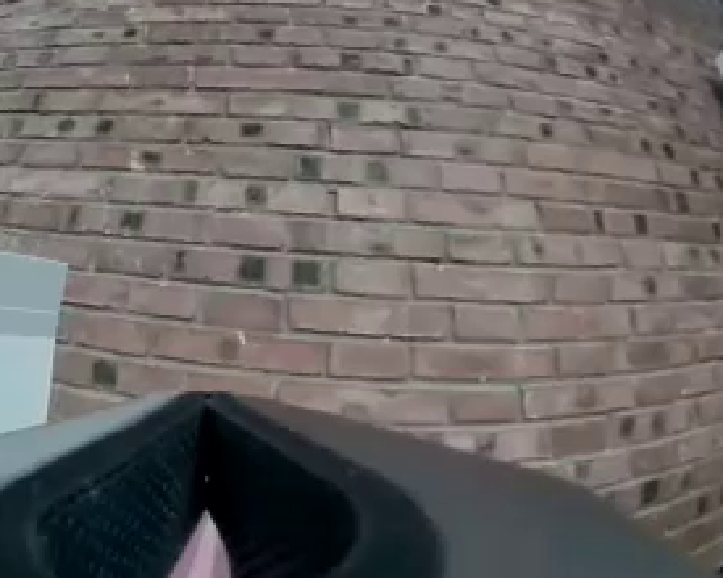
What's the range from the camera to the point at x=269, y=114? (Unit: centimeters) Close to 62.0cm.
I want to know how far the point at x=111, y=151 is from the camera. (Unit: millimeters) The depth is 538mm.
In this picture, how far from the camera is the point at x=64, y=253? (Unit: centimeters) Estimated at 49.2cm.
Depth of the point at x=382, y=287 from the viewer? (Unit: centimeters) Somewhere near 61.1cm.
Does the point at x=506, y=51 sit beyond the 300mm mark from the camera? Yep
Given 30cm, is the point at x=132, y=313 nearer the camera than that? Nope
